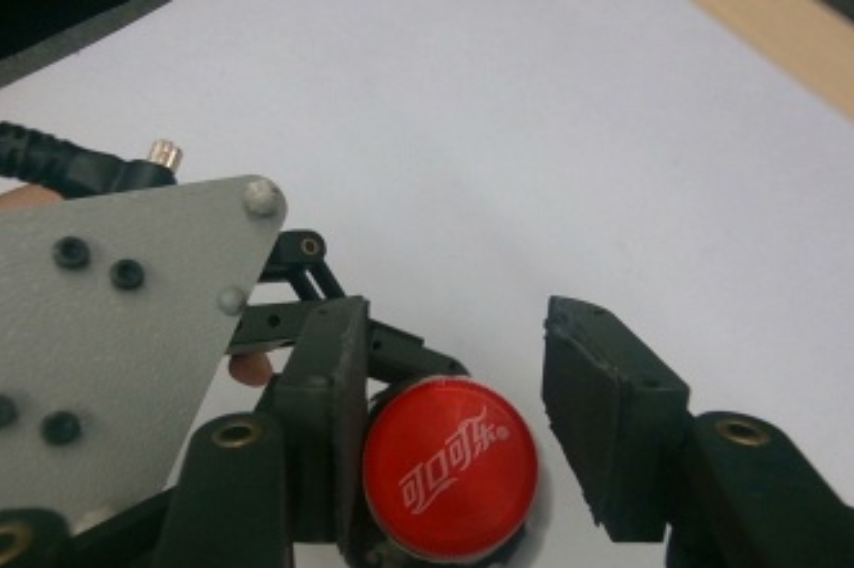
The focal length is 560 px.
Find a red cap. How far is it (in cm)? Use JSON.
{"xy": [451, 471], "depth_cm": 8.9}
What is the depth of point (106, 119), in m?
0.36
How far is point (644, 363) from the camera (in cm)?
8.0
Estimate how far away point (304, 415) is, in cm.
7.4
